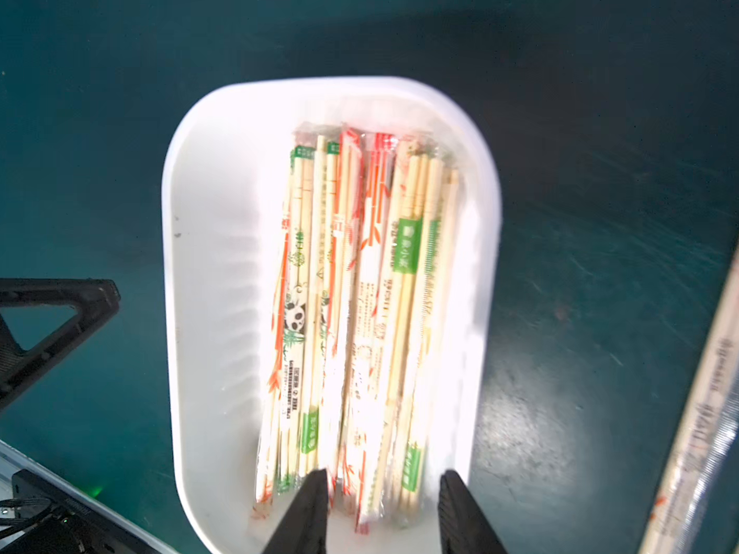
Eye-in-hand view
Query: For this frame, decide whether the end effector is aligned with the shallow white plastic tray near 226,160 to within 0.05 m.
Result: no
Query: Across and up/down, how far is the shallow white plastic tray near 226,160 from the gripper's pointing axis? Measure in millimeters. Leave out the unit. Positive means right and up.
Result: (-82, 66)
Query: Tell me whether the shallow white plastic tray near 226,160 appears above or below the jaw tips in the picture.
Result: above
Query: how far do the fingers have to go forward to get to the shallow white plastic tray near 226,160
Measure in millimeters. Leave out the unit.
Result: 141
